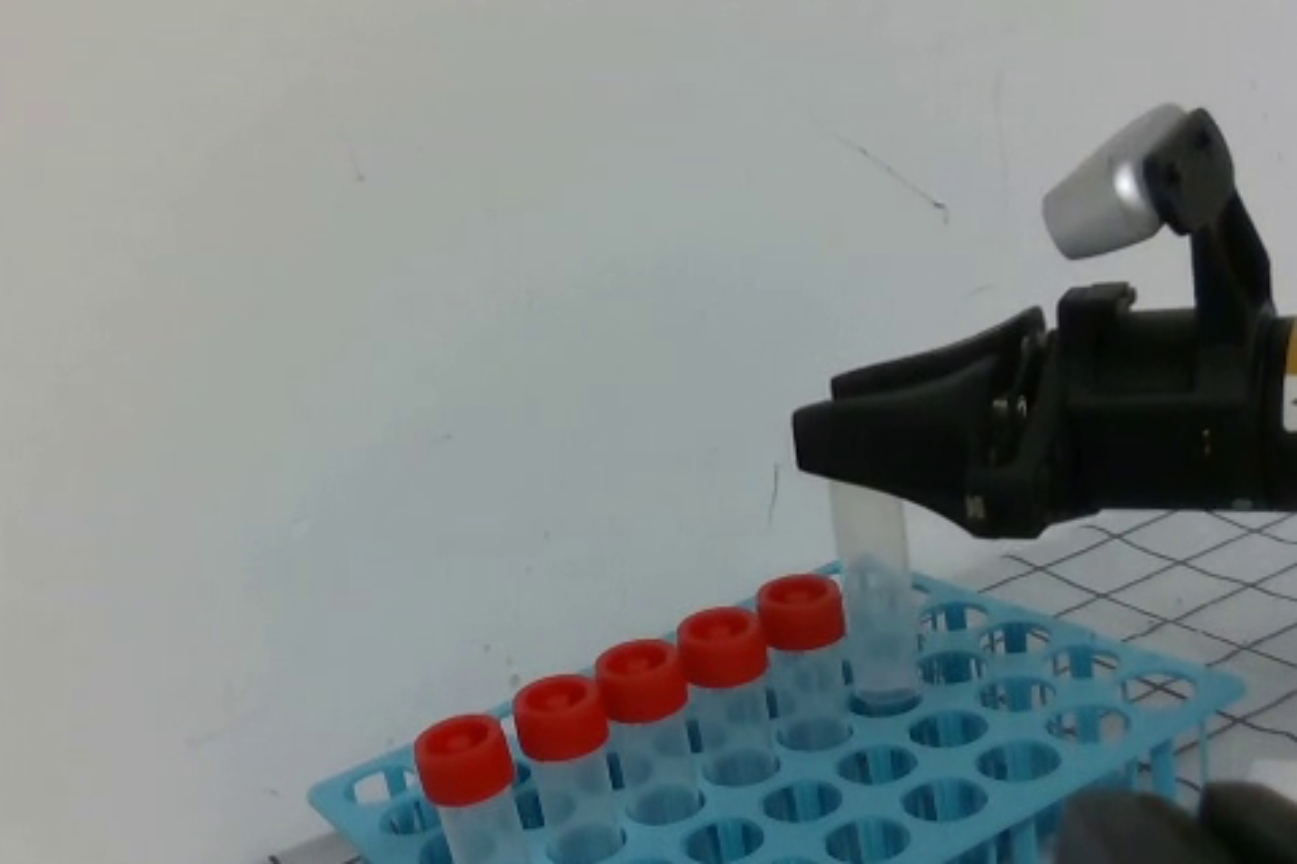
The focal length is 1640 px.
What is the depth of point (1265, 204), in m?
0.852
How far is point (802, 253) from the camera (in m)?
0.734
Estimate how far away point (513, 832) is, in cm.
53.0
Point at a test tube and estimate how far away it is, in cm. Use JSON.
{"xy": [464, 757], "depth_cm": 50.8}
